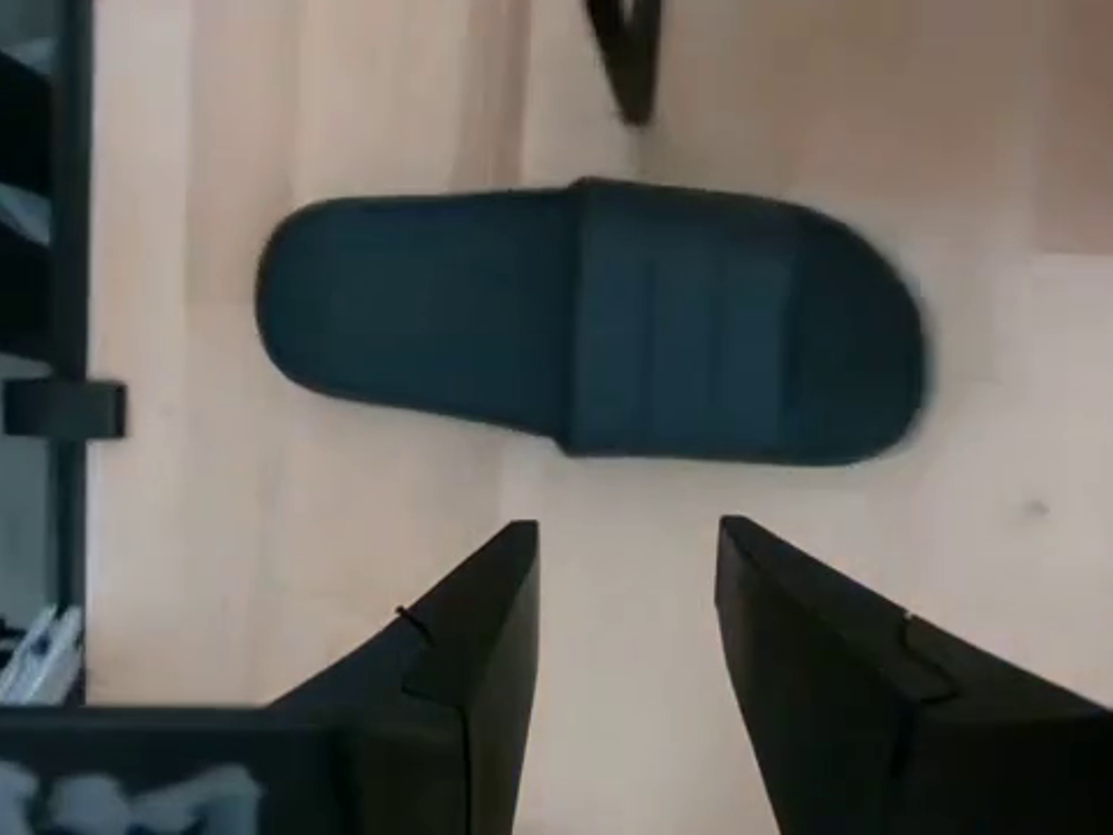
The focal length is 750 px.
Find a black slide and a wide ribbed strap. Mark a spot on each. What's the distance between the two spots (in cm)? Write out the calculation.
Black slide: pixel (620, 316), depth ~ 24.0 cm
Wide ribbed strap: pixel (685, 251), depth ~ 23.7 cm
Difference in the image plane ~ 2.8 cm
Depth difference = 24.0 - 23.7 = 0.3 cm
Total distance = sqrt(difference in the image plane**2 + depth difference**2) = sqrt(2.8**2 + 0.3**2) = 2.8 cm
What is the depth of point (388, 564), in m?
0.30
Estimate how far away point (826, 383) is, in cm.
24.9
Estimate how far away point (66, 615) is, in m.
0.32
